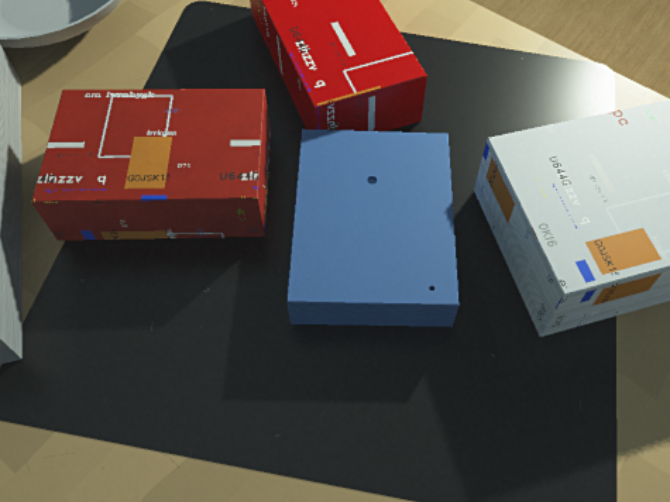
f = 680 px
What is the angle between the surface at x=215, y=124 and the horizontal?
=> 0°
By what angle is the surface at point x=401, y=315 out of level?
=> 90°
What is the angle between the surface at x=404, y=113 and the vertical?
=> 0°
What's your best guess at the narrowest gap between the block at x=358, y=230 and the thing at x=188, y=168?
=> 0.025 m
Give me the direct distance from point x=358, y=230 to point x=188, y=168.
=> 0.134 m
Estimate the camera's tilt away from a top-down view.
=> 30°
